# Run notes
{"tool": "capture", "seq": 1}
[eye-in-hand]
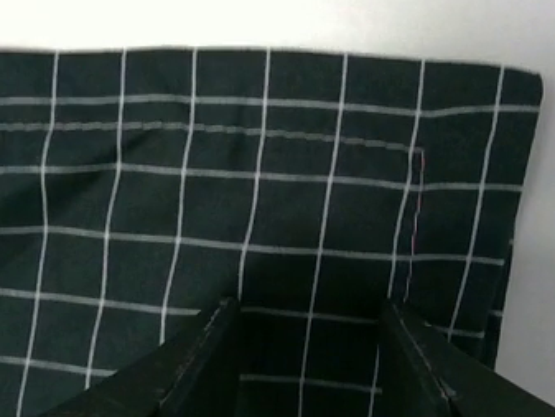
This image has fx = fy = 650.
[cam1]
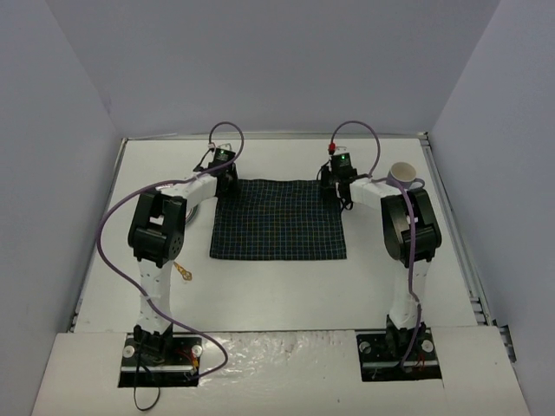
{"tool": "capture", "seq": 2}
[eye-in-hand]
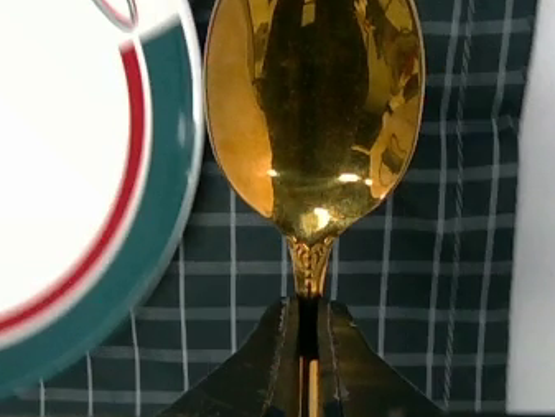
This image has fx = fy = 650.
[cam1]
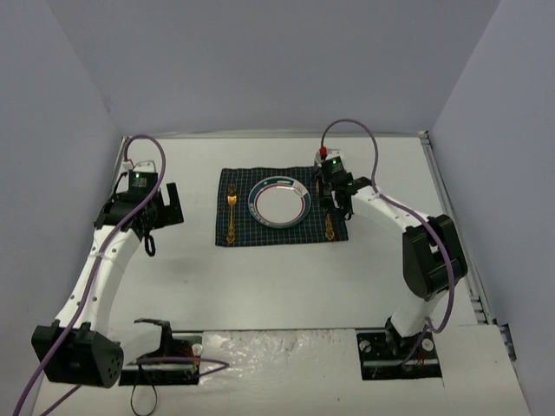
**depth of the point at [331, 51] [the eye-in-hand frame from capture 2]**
Approximately 11.5 centimetres.

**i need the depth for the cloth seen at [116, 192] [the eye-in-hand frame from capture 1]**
Approximately 15.4 centimetres.

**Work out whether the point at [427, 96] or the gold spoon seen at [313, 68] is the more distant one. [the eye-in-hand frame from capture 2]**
The point at [427, 96].

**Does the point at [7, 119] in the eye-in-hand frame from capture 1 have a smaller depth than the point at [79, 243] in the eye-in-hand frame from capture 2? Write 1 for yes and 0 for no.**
1

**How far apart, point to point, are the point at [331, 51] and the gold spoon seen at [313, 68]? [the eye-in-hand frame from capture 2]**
Approximately 0.4 centimetres.

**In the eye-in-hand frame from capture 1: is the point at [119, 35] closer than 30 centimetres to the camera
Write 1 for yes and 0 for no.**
1

